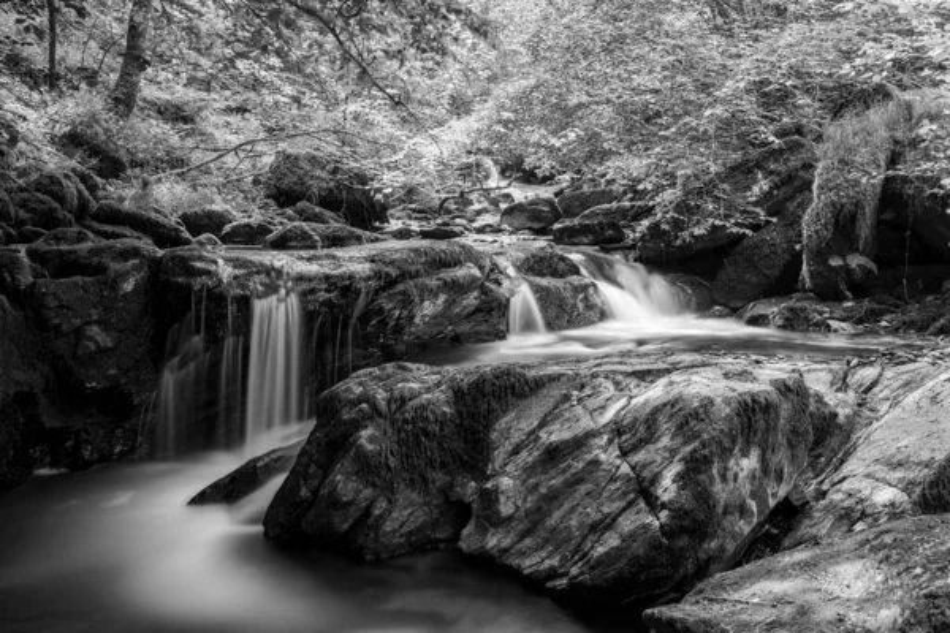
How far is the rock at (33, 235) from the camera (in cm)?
757.0
